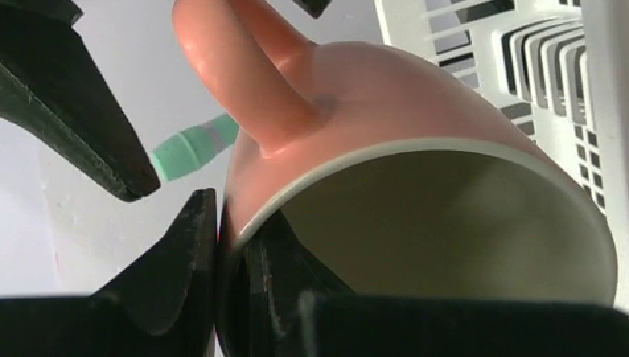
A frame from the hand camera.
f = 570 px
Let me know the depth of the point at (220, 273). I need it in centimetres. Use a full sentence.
The scene depth at the point at (220, 273) is 11.2 centimetres.
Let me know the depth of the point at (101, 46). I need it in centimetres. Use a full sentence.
The scene depth at the point at (101, 46) is 74.6 centimetres.
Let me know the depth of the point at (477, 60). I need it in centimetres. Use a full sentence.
The scene depth at the point at (477, 60) is 52.6 centimetres.
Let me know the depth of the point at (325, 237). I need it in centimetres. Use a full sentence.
The scene depth at the point at (325, 237) is 16.3 centimetres.
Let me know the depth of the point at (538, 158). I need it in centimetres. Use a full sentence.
The scene depth at the point at (538, 158) is 11.1 centimetres.
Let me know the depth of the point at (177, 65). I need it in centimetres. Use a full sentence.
The scene depth at the point at (177, 65) is 74.5 centimetres.
